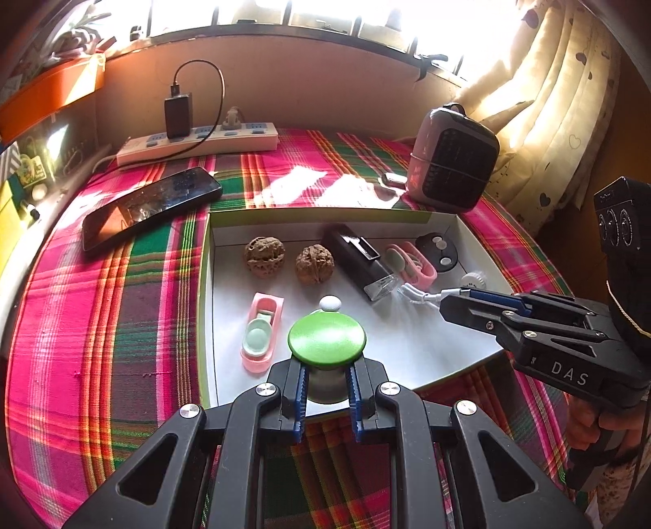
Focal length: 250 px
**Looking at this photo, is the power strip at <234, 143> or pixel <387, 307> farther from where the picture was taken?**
The power strip at <234, 143>, I'd say.

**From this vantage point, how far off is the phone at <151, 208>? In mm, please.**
Around 195 millimeters.

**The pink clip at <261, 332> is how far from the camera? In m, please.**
Around 0.128 meters.

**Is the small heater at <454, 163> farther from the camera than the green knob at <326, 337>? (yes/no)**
Yes

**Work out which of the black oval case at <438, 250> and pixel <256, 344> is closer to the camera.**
It's pixel <256, 344>.

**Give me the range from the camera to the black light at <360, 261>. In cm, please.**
It's about 18.1 centimeters away.

